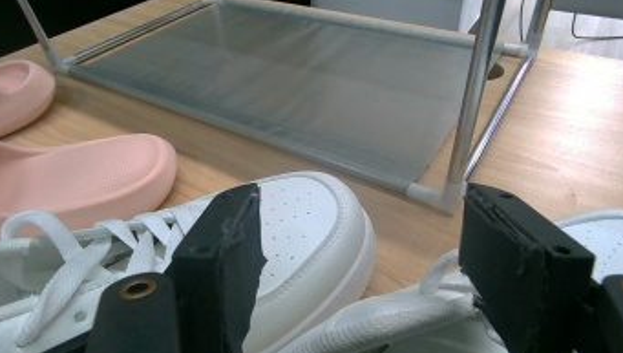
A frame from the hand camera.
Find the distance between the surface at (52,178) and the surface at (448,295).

About 11 inches.

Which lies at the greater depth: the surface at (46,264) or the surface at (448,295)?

The surface at (46,264).

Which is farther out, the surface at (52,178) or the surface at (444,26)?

The surface at (444,26).

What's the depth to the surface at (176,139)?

About 14 inches.

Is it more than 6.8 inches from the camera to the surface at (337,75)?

Yes.

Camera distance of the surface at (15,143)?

About 15 inches.

